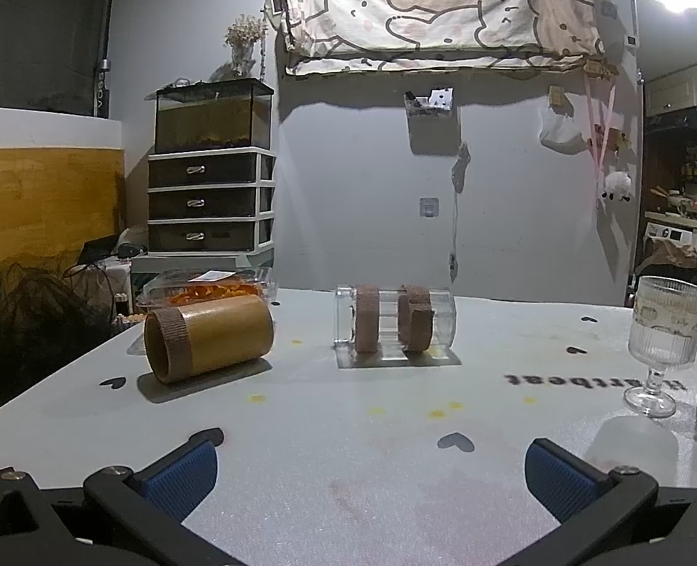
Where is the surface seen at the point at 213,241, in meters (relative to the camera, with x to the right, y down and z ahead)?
(-0.363, -0.116, 1.223)

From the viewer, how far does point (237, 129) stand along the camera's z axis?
119.2cm

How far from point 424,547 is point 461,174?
1217 mm

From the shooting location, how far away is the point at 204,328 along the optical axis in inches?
16.99

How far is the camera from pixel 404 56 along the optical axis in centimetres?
122.5

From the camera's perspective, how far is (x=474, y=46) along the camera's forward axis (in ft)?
3.892

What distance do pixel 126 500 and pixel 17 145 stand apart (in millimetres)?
1258

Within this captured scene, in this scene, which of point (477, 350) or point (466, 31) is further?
point (466, 31)

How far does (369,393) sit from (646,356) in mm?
262

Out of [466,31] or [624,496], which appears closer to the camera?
[624,496]

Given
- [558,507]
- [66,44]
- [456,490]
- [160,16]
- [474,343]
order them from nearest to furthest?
1. [558,507]
2. [456,490]
3. [474,343]
4. [66,44]
5. [160,16]

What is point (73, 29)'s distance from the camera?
1.171m

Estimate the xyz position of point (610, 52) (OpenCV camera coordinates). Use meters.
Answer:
(0.781, -0.730, 1.143)

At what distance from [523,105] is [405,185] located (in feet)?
1.416

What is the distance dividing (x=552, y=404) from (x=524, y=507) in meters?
0.166

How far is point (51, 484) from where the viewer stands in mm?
253

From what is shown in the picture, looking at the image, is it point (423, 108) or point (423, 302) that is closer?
point (423, 302)

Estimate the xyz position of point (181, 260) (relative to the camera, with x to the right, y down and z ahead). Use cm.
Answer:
(-43.8, -6.6, 117.5)

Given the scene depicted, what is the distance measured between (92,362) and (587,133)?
135.1 centimetres

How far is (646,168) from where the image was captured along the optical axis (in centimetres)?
298.8

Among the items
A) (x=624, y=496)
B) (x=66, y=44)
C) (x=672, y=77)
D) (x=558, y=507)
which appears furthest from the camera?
(x=672, y=77)

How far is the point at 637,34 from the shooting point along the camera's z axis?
1.120 meters

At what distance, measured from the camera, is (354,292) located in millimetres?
503
